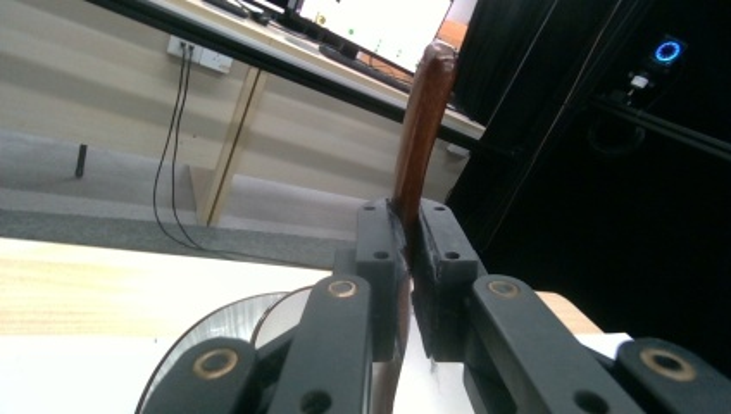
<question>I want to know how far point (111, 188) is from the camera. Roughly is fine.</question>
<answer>131 cm.</answer>
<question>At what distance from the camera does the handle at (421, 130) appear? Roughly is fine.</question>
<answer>9 cm.</answer>
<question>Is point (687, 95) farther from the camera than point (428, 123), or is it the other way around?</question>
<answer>Point (687, 95).</answer>
